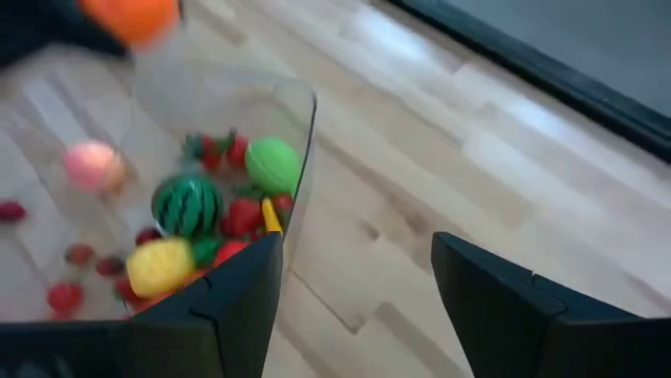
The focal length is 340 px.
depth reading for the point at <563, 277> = 31.6 cm.
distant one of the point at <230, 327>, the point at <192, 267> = The point at <192, 267>.
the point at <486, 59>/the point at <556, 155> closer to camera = The point at <556, 155>.
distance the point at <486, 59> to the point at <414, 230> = 25.8 cm.
